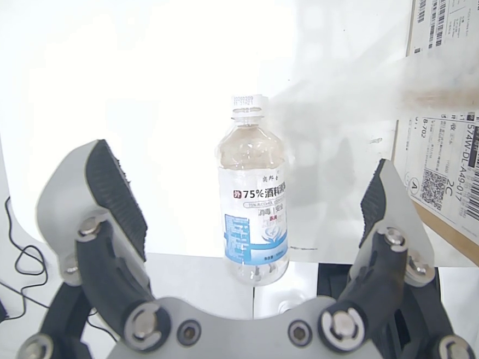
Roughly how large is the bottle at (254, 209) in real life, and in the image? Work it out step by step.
Actual size ≈ 17.0 cm
Endpoints: (248, 96), (258, 285)
Apparent size = sqrt((258 - 248)^2 + (285 - 96)^2) = 189 px
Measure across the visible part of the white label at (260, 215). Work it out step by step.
Actual size ≈ 5.6 cm
Endpoints: (222, 217), (285, 214)
Apparent size = sqrt((285 - 222)^2 + (217 - 214)^2) = 63 px
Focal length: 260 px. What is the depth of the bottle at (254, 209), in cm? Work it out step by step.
Depth = focal length * actual size / apparent size = 260 * 17.0 / 189 = 23.4 cm
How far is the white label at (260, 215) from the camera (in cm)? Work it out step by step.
Depth = focal length * actual size / apparent size = 260 * 5.6 / 63 = 23.1 cm
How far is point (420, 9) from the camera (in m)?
0.228
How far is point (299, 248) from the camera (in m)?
0.307
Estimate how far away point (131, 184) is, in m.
0.300
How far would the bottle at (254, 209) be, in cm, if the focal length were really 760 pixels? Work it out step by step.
Depth = focal length * actual size / apparent size = 760 * 17.0 / 189 = 68.4 cm
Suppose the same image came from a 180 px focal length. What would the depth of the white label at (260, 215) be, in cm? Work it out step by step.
Depth = focal length * actual size / apparent size = 180 * 5.6 / 63 = 16.0 cm
